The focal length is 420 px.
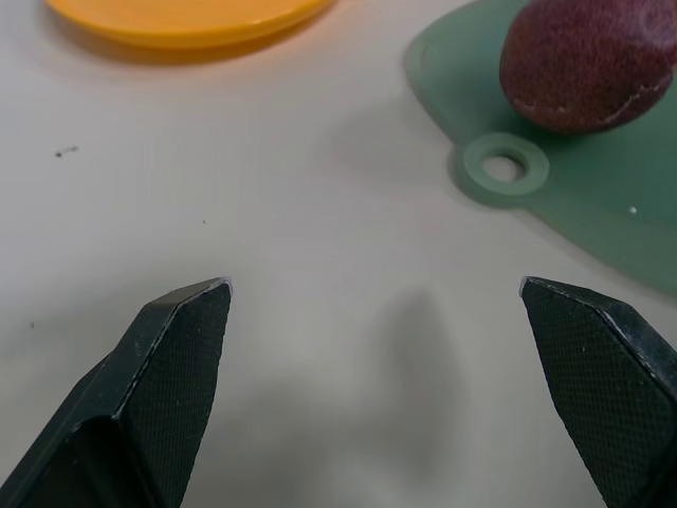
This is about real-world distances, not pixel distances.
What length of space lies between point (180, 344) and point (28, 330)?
105 millimetres

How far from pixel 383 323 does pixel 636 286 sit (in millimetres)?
91

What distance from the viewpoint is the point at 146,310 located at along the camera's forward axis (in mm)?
74

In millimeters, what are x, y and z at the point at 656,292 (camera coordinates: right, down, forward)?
(111, 13, 144)

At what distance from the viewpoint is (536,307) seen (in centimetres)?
9.5

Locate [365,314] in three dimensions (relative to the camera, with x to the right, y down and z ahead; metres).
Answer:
(0.009, 0.020, 0.141)

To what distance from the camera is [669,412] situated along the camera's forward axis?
0.057 metres

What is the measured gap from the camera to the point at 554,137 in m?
0.181

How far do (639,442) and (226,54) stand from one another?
24.5cm

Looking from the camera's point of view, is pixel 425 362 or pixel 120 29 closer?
pixel 425 362

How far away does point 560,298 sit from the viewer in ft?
0.279

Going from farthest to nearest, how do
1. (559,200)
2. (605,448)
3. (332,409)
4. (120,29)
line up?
(120,29)
(559,200)
(332,409)
(605,448)

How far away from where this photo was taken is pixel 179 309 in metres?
0.074

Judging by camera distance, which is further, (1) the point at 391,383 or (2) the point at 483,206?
(2) the point at 483,206

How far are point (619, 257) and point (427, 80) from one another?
0.392 feet

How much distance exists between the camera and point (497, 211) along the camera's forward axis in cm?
16.4

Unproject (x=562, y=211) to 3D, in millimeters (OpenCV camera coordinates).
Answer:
(87, -17, 162)

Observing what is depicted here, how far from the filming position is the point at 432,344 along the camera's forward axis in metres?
0.135

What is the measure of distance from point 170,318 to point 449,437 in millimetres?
88

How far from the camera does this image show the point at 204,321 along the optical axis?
8.5 centimetres

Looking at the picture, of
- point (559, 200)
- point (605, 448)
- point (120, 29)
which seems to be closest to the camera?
point (605, 448)

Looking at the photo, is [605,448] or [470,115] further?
[470,115]

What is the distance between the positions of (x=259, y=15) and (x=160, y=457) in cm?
22.9
